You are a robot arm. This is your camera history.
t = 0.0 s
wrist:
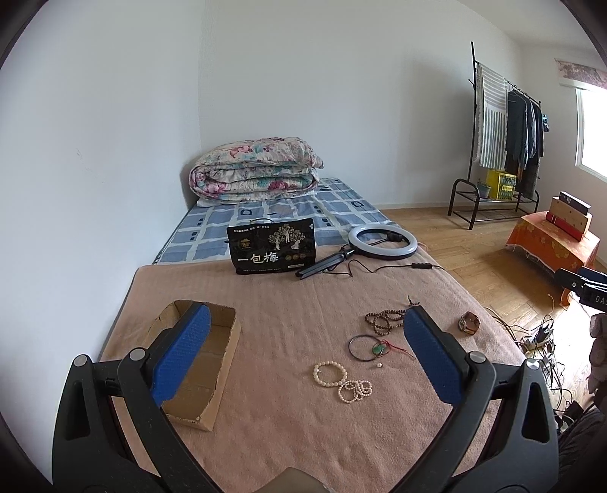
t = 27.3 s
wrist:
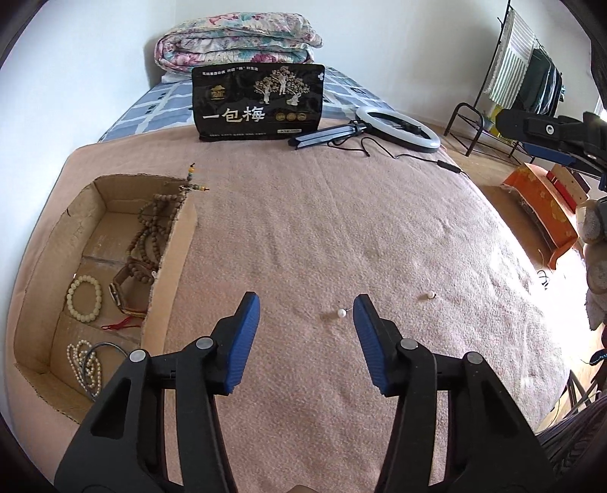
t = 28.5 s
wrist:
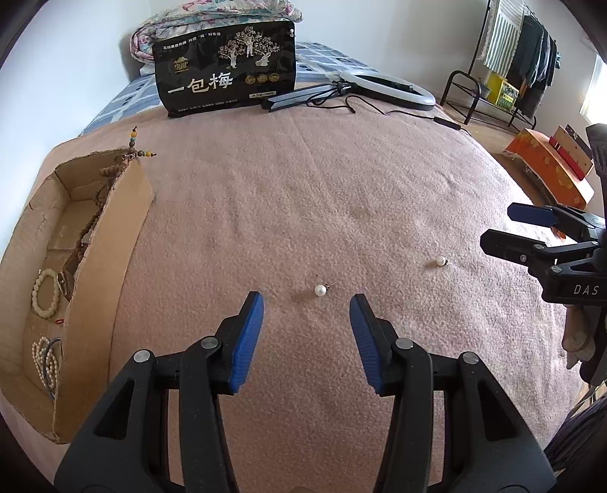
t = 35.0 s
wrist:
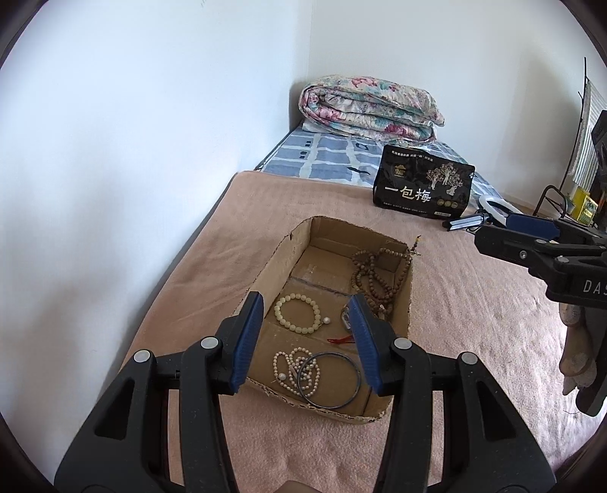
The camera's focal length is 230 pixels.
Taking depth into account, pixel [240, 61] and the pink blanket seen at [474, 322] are 733 mm apart.
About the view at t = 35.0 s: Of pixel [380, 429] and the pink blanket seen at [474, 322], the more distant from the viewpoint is the pink blanket seen at [474, 322].
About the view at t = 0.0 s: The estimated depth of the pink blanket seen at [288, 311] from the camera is 537 mm.
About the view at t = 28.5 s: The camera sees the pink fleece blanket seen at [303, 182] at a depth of 240 mm.
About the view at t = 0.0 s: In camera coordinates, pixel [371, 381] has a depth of 358 mm.
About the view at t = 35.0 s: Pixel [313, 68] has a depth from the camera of 1262 mm.
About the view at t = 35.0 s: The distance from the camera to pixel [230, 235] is 416 mm.
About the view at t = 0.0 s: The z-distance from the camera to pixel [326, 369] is 392 mm.
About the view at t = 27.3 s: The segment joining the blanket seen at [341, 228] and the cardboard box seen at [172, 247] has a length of 202 mm.
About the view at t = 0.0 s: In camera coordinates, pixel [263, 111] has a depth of 1496 mm.
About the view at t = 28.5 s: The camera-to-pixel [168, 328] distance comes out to 143 mm.
